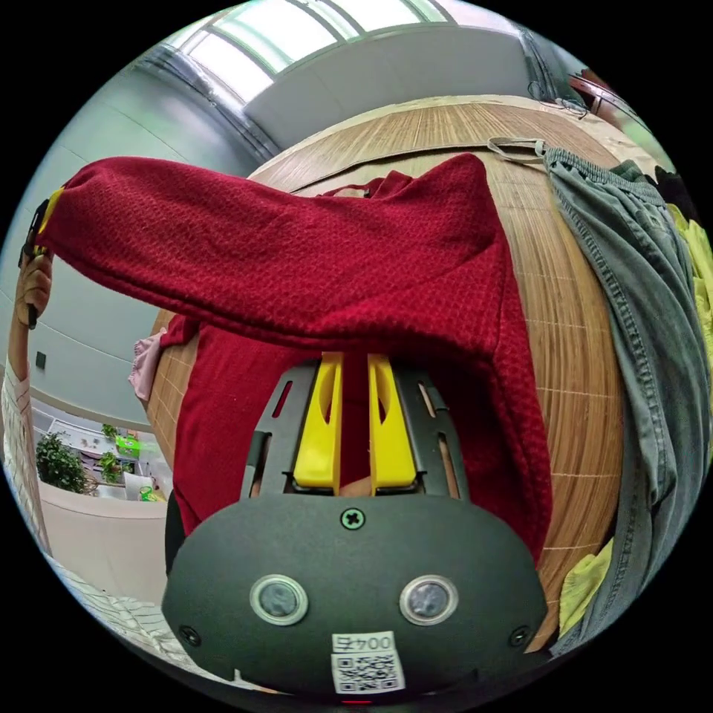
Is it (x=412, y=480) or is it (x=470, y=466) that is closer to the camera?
(x=412, y=480)

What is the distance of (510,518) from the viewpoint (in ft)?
0.352

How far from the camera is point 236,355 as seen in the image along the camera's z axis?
30.1cm

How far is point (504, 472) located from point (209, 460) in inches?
15.41

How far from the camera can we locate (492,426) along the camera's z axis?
13.7 centimetres

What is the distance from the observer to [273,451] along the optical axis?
0.221 ft

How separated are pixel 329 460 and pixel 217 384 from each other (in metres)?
0.332

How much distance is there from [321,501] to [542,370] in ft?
0.598

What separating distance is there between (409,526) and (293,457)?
4.4 cm

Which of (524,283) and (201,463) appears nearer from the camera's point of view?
(524,283)

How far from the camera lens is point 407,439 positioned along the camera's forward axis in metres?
0.073

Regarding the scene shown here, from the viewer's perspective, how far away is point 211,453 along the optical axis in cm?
26.8

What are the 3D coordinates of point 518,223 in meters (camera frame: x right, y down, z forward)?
(0.188, -0.165, 0.166)

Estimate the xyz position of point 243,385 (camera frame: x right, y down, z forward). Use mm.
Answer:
(-164, 29, 272)

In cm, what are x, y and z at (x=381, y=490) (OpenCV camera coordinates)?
(0.8, 4.1, 6.1)

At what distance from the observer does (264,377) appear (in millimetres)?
255

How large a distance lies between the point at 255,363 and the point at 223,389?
8.4 cm

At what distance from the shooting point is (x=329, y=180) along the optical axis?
38.5 cm

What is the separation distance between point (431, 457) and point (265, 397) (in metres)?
0.227

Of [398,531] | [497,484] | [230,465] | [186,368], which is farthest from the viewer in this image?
[186,368]

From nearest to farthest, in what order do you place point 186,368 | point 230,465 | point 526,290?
1. point 526,290
2. point 230,465
3. point 186,368

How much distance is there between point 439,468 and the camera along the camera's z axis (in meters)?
0.063
